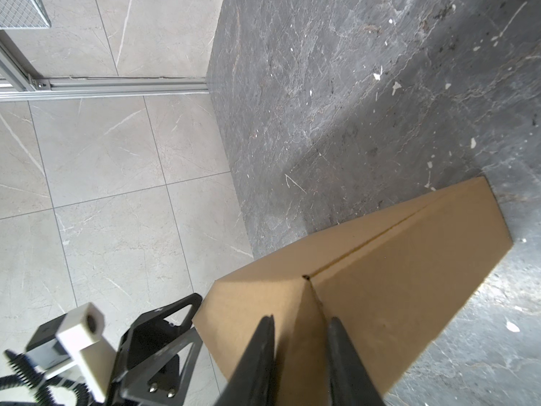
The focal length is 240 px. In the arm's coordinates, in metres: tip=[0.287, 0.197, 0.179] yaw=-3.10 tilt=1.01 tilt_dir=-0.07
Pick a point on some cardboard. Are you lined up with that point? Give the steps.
Cardboard: pixel (390, 271)
Where the gripper would land if lowered vertically: (492, 214)
Offset right in the picture ~ 0.003 m
Offset up in the picture ~ 0.007 m (measured in the arm's xy plane; from this camera angle, the point appears below the landing spot)
Picture right, in the arm's axes = (cos(yaw), sin(yaw)) = (cos(-3.10), sin(-3.10)) = (-0.999, -0.042)
Picture up, in the arm's axes = (-sin(yaw), cos(yaw)) = (0.042, -0.999)
Move = offset right * picture right + offset up * picture up = 0.003 * (-0.999, -0.042) + 0.007 * (0.042, -0.999) = (-0.003, -0.007) m
Goal = tip + move = (0.287, 0.197) + (-0.003, -0.007) = (0.284, 0.190) m
Length of the move = sqrt((-0.003)**2 + (-0.007)**2) = 0.008 m
Lined up (within 0.02 m)? 0.008 < 0.02, so yes
